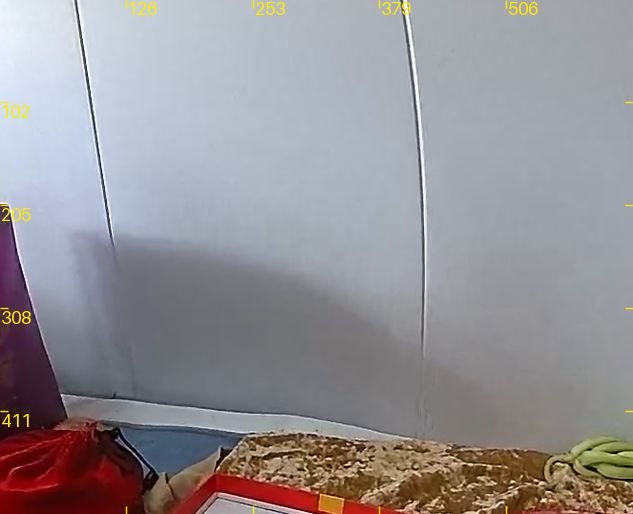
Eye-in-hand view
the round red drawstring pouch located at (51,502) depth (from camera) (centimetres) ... 41.5
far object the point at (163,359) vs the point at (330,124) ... point at (163,359)
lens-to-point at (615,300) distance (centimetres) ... 59.9
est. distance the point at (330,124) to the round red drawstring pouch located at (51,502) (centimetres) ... 47.3
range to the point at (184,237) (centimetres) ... 70.9
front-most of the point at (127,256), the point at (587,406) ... point at (587,406)
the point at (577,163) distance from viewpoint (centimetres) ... 58.4
